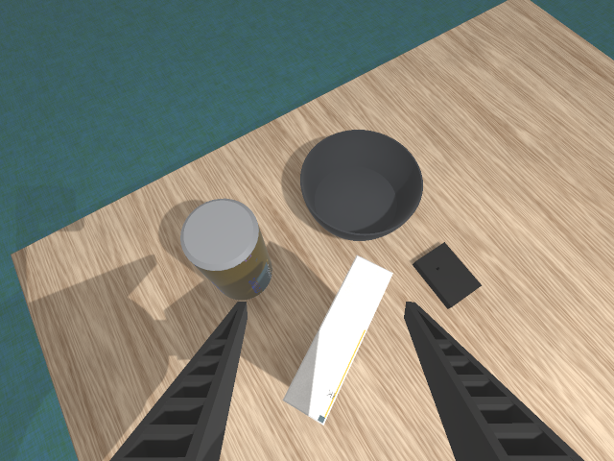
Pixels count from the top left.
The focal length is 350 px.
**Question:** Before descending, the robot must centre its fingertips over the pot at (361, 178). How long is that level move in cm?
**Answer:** 18.3 centimetres.

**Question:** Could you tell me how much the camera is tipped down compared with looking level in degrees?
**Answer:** 67°.

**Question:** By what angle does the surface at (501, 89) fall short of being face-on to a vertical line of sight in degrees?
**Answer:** 0°.

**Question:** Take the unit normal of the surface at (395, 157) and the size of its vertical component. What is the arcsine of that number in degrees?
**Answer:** 14°.

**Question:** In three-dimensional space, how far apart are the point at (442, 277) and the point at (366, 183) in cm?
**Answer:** 14.4 centimetres.

